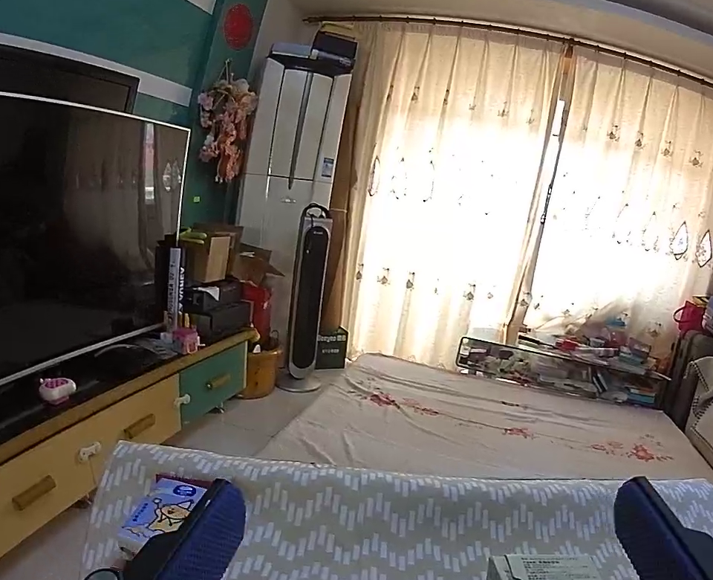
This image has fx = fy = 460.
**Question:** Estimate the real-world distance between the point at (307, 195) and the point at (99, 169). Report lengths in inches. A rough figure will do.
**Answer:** ~50 in.

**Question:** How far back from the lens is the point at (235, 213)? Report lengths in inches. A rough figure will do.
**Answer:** ~98 in.

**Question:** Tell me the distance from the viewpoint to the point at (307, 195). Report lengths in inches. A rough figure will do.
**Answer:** ~99 in.

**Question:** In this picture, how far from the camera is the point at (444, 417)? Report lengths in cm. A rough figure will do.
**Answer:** ~182 cm.

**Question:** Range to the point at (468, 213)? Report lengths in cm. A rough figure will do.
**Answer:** ~270 cm.

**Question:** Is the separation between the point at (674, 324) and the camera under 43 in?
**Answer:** No.

